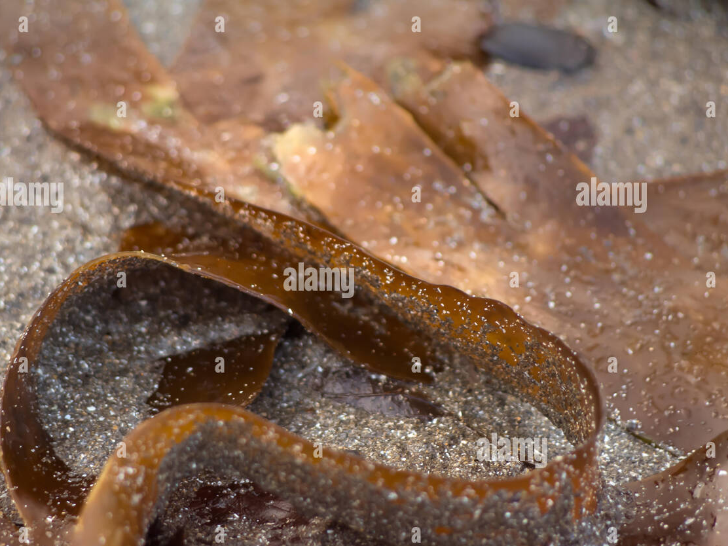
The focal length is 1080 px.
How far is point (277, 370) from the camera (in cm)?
30.8
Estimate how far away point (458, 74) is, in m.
0.34
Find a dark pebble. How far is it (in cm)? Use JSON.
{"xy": [539, 47], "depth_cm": 38.5}
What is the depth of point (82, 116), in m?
0.35
